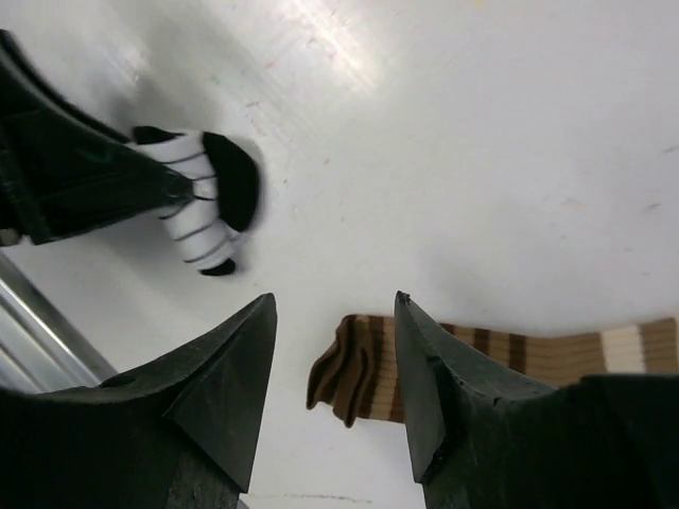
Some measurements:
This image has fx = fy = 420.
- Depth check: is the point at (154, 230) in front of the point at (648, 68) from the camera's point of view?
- No.
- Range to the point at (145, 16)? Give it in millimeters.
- 277 millimetres.
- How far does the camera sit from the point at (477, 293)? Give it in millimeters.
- 286 millimetres.
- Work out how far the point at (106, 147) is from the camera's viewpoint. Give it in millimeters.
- 218 millimetres.
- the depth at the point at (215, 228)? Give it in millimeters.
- 273 millimetres.
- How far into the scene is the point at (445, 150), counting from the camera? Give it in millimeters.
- 272 millimetres.
